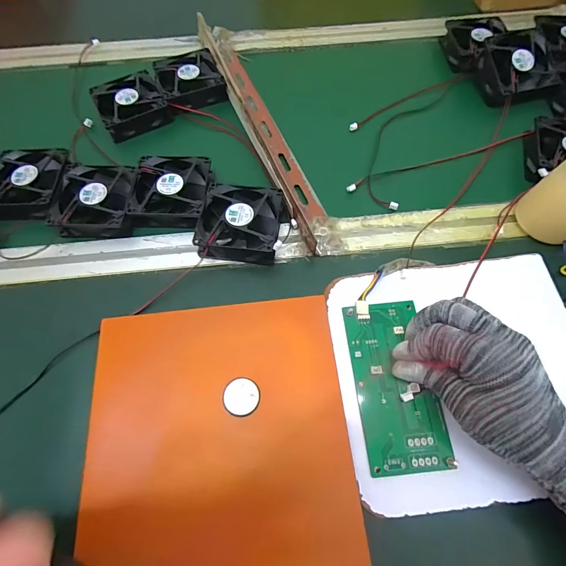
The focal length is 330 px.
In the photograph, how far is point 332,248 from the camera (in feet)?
1.13

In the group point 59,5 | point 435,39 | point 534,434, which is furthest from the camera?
point 59,5

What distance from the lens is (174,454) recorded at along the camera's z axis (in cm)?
25.8

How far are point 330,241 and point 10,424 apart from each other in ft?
1.17

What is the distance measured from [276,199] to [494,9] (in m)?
0.49

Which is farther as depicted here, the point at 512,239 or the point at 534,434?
the point at 512,239

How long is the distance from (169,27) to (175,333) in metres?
0.92

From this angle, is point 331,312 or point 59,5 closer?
point 331,312

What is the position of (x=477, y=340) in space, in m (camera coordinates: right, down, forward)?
(0.128, 0.038, 0.219)

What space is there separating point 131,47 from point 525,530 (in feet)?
2.40

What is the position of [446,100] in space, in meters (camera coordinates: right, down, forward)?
(0.216, -0.241, 0.440)

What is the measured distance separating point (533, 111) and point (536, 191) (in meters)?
0.19

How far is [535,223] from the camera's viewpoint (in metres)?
0.34

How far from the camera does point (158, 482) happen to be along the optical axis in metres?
0.25

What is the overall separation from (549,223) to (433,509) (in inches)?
10.97

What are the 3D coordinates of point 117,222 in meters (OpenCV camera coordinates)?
(-0.169, -0.062, 0.340)

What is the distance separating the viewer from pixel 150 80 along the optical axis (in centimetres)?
43.3

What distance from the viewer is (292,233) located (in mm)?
356

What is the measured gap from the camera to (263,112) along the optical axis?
42.9cm

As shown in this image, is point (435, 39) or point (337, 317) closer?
point (337, 317)

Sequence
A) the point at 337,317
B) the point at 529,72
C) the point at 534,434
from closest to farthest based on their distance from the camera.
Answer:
the point at 534,434, the point at 337,317, the point at 529,72

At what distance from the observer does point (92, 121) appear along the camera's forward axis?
0.42m

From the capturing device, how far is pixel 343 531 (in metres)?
0.23
